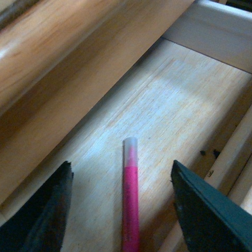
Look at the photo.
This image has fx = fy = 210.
**If I'm the end effector, what's the offset to the pink marker @ (130, 199) from my fingertips?**
right 2.4 cm, down 10.5 cm, forward 7.2 cm

